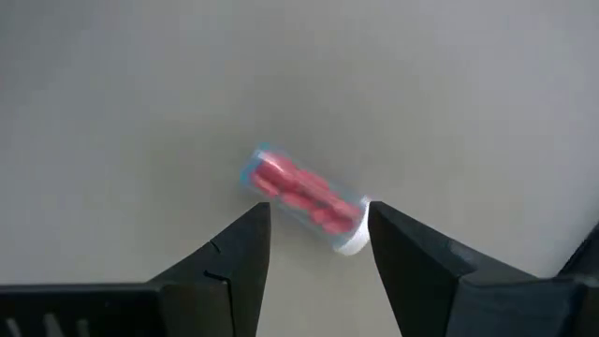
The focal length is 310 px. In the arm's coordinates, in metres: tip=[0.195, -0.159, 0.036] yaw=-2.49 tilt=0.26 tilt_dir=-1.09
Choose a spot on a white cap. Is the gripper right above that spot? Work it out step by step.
White cap: at (358, 240)
Spot straight below the gripper: (315, 202)
Error right in the picture ≈ 0.020 m
Error up in the picture ≈ -0.017 m
Picture right, in the arm's axes = (cos(yaw), sin(yaw)) = (cos(-2.49), sin(-2.49)) = (-0.795, -0.606)
Picture up, in the arm's axes = (-sin(yaw), cos(yaw)) = (0.606, -0.795)
Move = error right × picture right + error up × picture up = 0.020 × (-0.795, -0.606) + (-0.017) × (0.606, -0.795) = (-0.026, 0.001) m
Target = tip + move = (0.195, -0.159) + (-0.026, 0.001) = (0.169, -0.158) m
Length of the move = √((-0.026)² + 0.001²) = 0.026 m
Lined up (within 0.02 m)? 0.026 ≥ 0.02, so no
